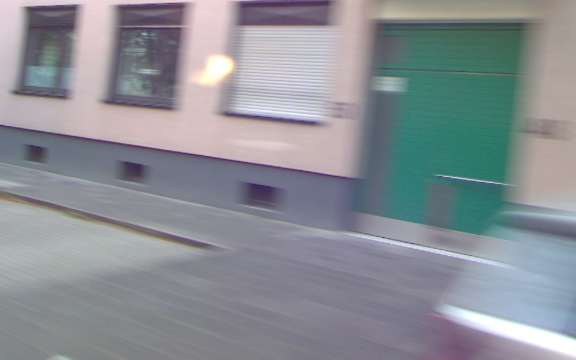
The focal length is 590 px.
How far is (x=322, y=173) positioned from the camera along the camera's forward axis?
9.34m

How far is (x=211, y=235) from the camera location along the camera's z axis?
8.17 meters

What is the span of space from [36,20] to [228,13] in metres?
5.86

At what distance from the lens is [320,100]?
956 centimetres

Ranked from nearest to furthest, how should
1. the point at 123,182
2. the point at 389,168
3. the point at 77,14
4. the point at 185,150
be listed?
the point at 389,168 < the point at 185,150 < the point at 123,182 < the point at 77,14

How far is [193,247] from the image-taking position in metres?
7.72

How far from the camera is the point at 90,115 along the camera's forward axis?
40.9ft

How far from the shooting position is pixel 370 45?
909 centimetres

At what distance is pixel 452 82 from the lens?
8471mm

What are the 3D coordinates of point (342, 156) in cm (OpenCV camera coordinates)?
(85, -35, 913)

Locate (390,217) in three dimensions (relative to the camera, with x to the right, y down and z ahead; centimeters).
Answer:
(158, 54, 900)

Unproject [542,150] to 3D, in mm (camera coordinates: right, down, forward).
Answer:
(3304, -369, 7491)

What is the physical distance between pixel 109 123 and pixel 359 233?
19.3 ft

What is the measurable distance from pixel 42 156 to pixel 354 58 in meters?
8.35

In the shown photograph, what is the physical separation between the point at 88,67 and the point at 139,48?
1.21 metres

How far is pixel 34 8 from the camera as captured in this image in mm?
13859

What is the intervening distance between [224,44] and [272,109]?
1.52m

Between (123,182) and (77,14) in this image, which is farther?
(77,14)

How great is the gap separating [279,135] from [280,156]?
338mm

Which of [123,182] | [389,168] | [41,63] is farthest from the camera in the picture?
[41,63]

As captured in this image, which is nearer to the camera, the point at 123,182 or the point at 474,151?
the point at 474,151

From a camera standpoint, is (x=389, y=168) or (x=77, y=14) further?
(x=77, y=14)

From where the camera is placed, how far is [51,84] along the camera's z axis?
45.0ft
